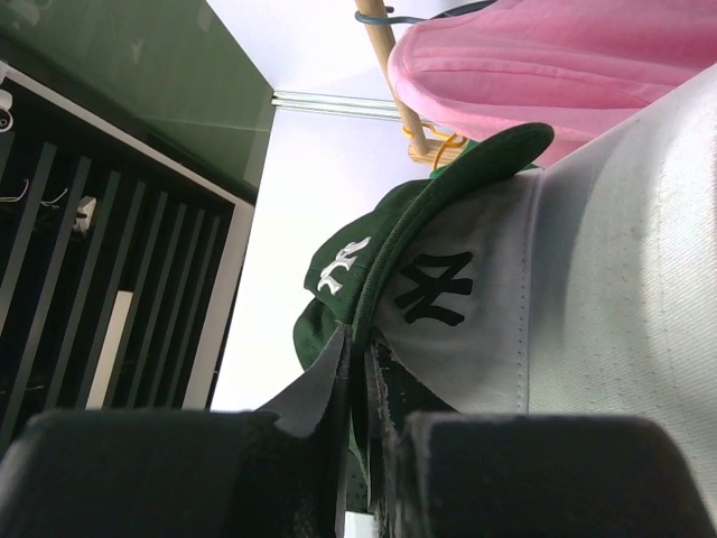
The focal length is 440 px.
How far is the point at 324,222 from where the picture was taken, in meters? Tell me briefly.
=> Roughly 0.94 m from the viewpoint.
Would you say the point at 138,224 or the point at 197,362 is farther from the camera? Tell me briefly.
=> The point at 197,362 sits farther back.
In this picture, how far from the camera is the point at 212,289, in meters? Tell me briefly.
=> I'd estimate 2.62 m.
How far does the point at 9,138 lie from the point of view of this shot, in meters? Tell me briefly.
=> Estimated at 1.42 m.
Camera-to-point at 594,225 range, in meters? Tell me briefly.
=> Looks like 0.14 m.
